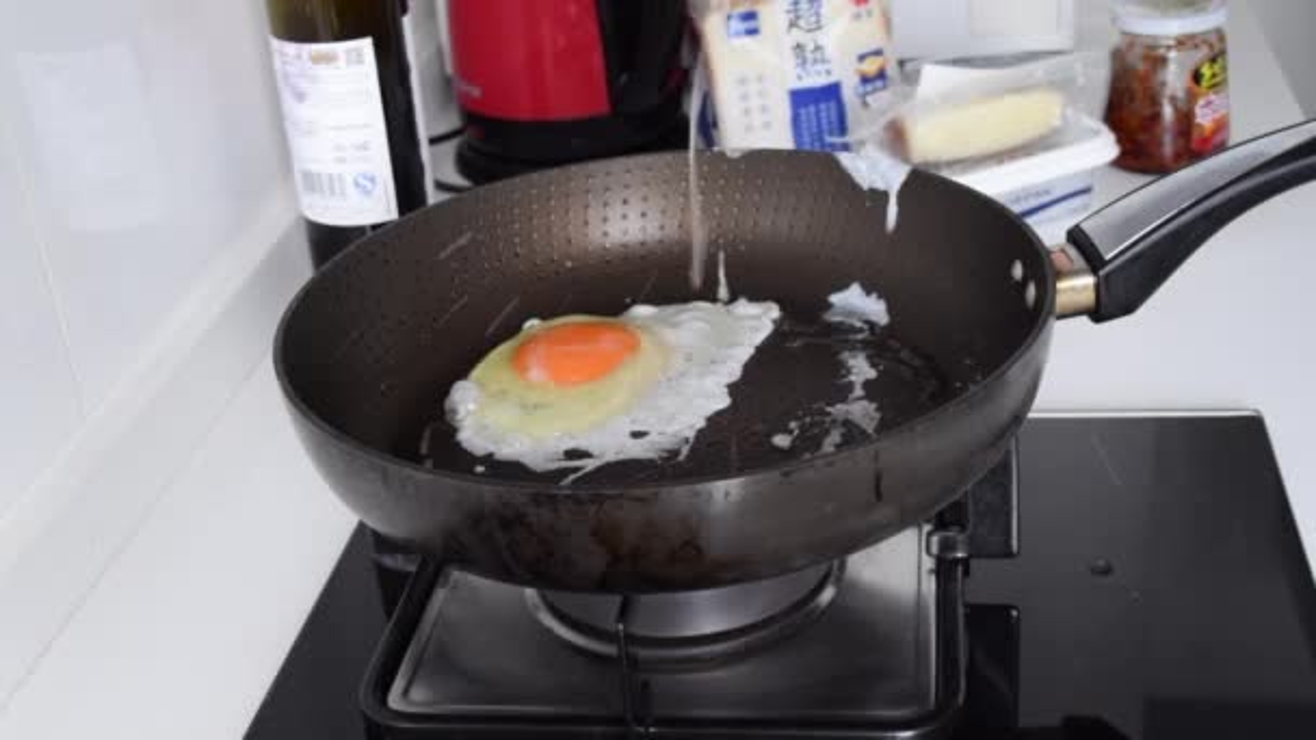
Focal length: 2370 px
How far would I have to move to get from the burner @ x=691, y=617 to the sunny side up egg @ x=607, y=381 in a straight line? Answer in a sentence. I'd say 13 centimeters.
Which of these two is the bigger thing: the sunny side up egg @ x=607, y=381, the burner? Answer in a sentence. It'd be the sunny side up egg.
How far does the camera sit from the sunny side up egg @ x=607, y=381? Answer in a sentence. Its depth is about 90 centimeters.
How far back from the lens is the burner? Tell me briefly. Somewhere near 81 centimeters.
